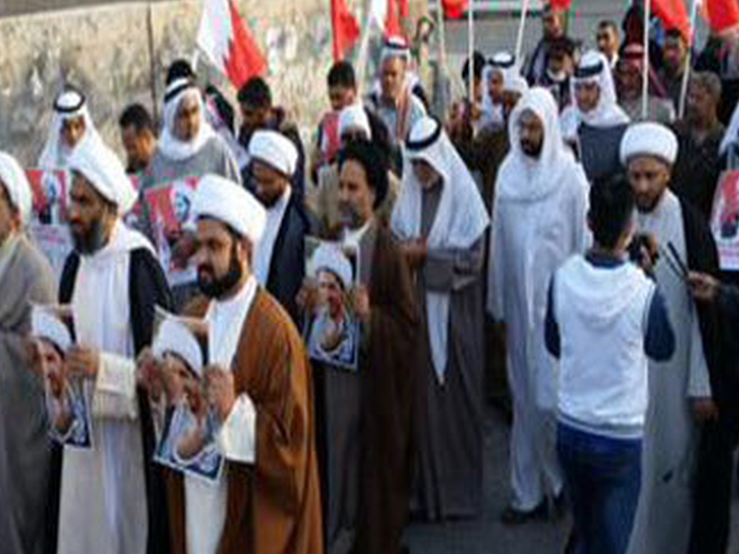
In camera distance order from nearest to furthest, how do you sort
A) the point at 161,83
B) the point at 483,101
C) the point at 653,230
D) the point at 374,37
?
the point at 653,230 → the point at 483,101 → the point at 161,83 → the point at 374,37

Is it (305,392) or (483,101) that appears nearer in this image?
(305,392)

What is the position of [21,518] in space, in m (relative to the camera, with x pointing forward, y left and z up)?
(4.29, 1.15, -0.80)

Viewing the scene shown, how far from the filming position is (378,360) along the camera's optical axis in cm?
494

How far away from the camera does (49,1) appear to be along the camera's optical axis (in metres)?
14.5

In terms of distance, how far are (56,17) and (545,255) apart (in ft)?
15.5

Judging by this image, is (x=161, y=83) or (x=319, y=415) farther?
(x=161, y=83)

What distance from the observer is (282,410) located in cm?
358

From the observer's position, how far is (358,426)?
499 cm

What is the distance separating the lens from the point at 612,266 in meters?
4.12

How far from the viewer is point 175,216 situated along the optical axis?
627 centimetres

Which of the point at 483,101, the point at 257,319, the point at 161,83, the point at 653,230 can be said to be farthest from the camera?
the point at 161,83

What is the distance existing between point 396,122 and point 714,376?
3931 mm

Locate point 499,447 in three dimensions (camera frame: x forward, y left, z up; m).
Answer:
(6.80, -0.66, -0.87)

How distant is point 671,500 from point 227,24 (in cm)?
479

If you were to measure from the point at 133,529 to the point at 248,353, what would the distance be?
0.90 metres

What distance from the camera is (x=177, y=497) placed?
12.2 feet

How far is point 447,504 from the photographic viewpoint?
5.89 metres

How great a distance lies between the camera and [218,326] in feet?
11.9

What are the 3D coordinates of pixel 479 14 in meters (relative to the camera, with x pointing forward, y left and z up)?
(25.92, -2.12, 5.11)

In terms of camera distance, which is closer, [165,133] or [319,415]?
[319,415]

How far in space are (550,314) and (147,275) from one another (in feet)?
4.23

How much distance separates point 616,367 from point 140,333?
1.47 metres
